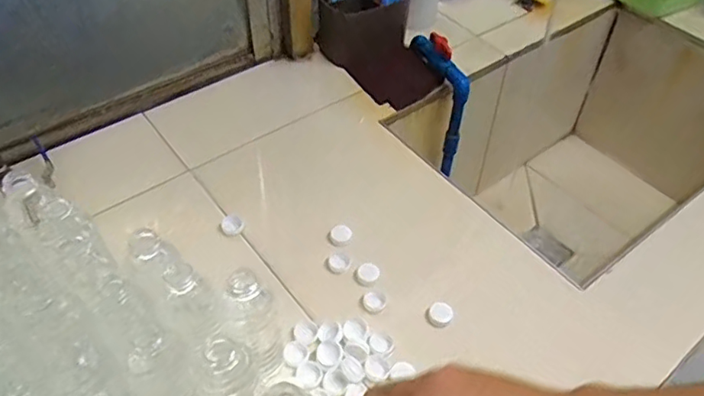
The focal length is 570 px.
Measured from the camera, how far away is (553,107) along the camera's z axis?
1.564 m

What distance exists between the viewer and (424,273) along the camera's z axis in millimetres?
874

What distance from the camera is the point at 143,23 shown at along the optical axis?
0.847 m

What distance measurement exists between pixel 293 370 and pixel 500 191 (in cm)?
92.8

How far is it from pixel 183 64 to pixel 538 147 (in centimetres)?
108.1

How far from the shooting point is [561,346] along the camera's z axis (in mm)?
777

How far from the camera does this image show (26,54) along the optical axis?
78.0 cm

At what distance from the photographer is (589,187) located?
4.978 ft

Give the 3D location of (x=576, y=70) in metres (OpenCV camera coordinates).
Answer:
(0.591, -0.335, 1.492)

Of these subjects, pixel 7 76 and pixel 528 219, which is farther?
pixel 528 219

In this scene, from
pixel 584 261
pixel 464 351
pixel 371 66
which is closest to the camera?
pixel 464 351

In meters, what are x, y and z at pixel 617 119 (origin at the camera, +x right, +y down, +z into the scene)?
(0.737, -0.217, 1.571)

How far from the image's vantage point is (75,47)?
81.1 centimetres

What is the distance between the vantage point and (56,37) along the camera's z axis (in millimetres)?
789

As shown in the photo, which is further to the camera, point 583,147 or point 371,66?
point 583,147

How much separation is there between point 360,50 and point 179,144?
0.422 metres

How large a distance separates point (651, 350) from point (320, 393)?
437mm

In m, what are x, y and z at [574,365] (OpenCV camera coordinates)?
(0.306, 0.231, 0.779)

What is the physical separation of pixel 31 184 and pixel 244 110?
1.865ft

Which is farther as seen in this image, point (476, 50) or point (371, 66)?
point (476, 50)

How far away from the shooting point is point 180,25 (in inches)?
34.88

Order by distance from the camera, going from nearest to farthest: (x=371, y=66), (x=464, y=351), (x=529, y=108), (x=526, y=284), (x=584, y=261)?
1. (x=526, y=284)
2. (x=464, y=351)
3. (x=371, y=66)
4. (x=584, y=261)
5. (x=529, y=108)

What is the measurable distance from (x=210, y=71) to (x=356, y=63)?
10.05 inches
